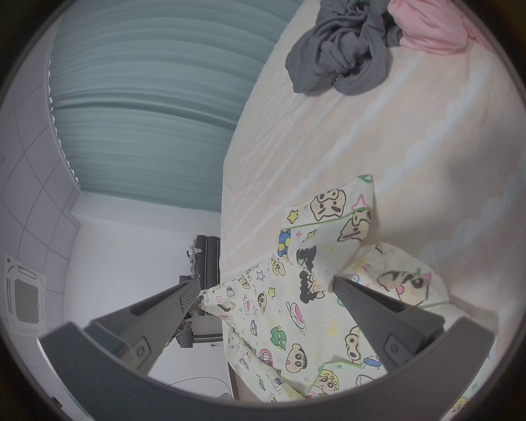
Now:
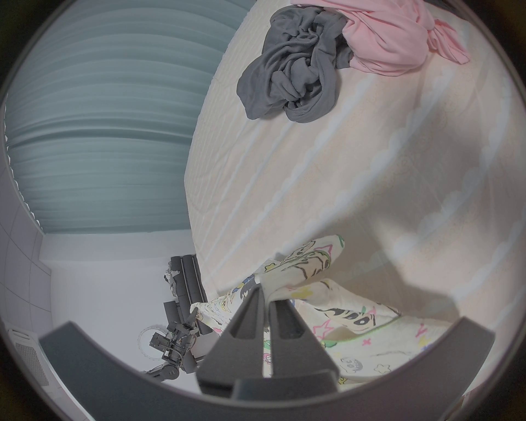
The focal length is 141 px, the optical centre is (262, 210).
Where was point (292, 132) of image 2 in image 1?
[339, 105]
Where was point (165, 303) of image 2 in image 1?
[181, 276]
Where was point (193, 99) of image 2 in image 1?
[242, 86]
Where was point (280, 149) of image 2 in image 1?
[326, 123]
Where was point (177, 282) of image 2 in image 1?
[198, 259]
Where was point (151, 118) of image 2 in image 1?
[200, 100]
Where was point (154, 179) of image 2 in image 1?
[195, 158]
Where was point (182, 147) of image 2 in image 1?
[225, 132]
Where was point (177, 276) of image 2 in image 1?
[199, 254]
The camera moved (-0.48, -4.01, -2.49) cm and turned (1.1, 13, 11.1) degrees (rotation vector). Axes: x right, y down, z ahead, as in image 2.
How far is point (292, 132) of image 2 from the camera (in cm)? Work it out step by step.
Same point in image 1: (339, 105)
Lens distortion: too large to triangulate
Depth by eye ~ 20.6 cm
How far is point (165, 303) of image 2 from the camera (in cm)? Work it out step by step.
Same point in image 1: (181, 276)
Lens distortion: too large to triangulate
Depth by eye ~ 144.0 cm
